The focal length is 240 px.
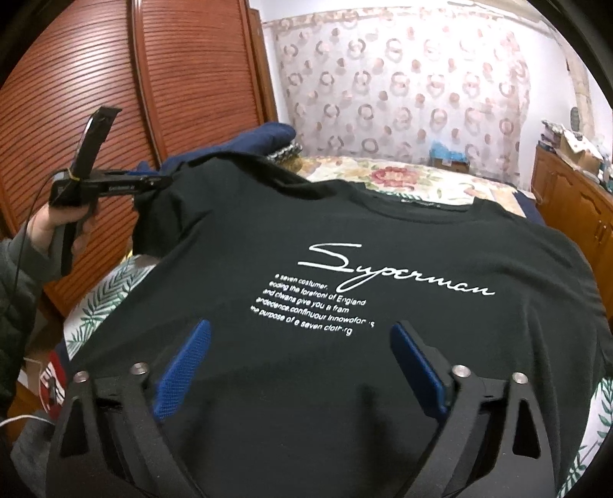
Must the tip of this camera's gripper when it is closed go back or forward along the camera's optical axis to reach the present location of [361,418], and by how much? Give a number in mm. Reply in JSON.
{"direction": "back", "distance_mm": 20}

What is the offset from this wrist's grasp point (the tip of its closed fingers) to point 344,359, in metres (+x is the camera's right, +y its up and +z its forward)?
(0.029, -0.034, 0.015)

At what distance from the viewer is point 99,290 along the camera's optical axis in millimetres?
247

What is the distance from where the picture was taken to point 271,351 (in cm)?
15.7

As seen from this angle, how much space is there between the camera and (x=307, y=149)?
214.4cm

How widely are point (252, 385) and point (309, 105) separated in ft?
7.326

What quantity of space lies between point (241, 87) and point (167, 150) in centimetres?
56.3

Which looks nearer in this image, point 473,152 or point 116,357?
point 116,357

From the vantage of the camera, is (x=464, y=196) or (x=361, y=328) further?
(x=464, y=196)

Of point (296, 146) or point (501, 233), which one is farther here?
point (296, 146)

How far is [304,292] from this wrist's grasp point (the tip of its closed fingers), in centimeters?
7.2

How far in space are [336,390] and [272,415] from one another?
4.2 cm

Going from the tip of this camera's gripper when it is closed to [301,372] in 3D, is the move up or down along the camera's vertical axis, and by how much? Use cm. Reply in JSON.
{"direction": "down", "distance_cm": 4.1}

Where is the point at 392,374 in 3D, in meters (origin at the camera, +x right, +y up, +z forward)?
(0.059, -0.077, 0.128)

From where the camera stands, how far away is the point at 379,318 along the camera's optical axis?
0.166m

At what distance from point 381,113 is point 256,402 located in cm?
207.4

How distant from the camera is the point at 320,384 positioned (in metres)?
0.132

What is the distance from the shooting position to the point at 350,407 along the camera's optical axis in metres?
0.116

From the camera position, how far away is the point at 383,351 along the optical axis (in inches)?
5.65

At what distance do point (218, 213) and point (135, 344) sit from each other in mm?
186

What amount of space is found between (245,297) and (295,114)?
2213 millimetres

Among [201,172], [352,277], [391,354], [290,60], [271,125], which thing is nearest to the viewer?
[391,354]

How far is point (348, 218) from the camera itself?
284 mm

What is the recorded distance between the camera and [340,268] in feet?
0.715

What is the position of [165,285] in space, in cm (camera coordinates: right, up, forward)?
(-14.3, -3.3, 22.1)

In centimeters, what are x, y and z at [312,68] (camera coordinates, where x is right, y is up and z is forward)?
(11.0, 161.7, 159.7)

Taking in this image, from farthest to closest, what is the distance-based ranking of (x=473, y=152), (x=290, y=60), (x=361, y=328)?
(x=290, y=60) > (x=473, y=152) > (x=361, y=328)
